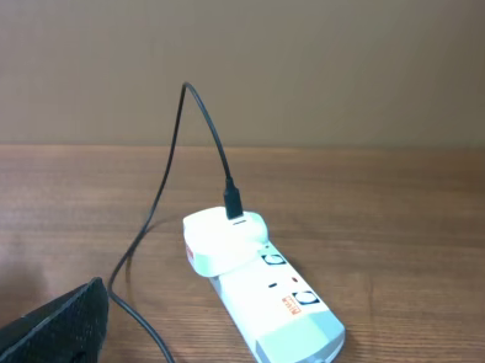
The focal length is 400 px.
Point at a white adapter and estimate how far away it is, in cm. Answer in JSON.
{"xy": [292, 329], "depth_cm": 28.8}
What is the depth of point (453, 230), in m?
0.44
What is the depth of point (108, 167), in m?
0.58
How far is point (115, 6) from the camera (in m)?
0.56
